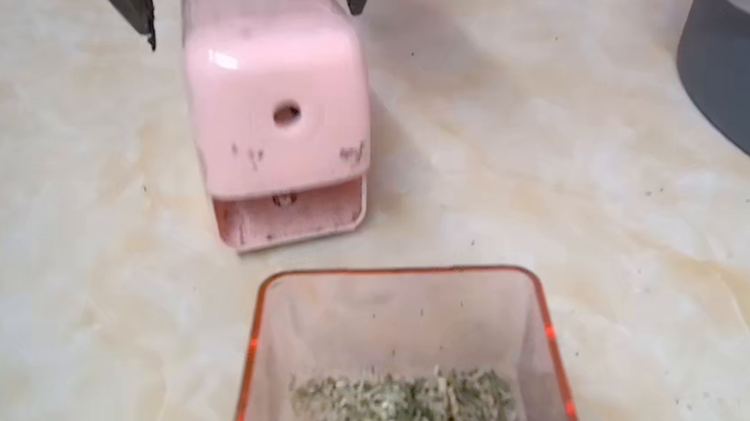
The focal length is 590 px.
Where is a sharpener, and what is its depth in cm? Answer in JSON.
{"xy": [277, 68], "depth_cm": 16.8}
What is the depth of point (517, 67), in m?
0.329
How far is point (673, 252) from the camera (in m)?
0.242
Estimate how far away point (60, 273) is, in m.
0.213
